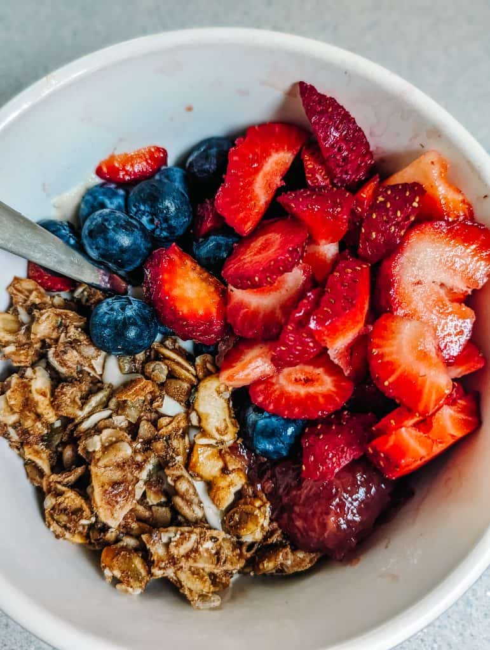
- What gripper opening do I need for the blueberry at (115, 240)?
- about 17 mm
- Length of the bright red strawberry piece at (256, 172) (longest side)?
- about 28 mm
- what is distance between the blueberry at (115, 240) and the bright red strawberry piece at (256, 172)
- about 38 mm
